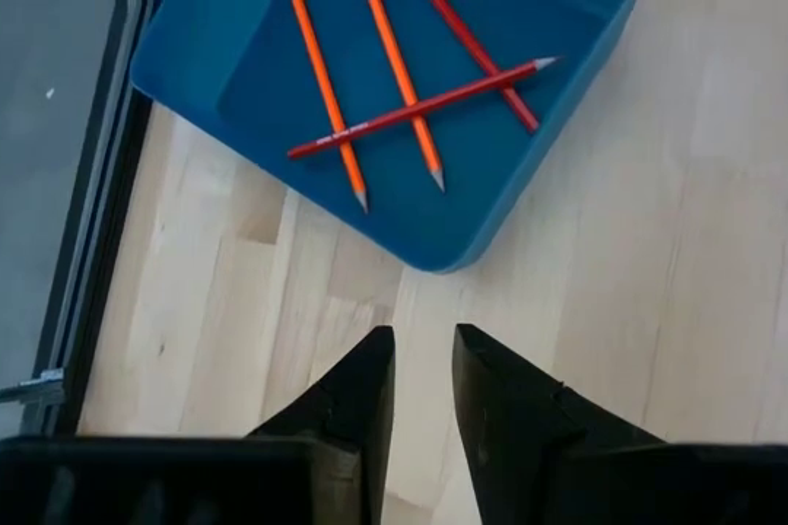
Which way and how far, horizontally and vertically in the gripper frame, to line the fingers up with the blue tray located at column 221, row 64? 12.9 cm left and 7.7 cm up
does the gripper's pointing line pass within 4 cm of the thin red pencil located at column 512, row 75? No
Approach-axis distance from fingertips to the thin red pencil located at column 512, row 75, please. ~19.2 cm
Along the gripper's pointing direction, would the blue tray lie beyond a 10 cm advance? Yes
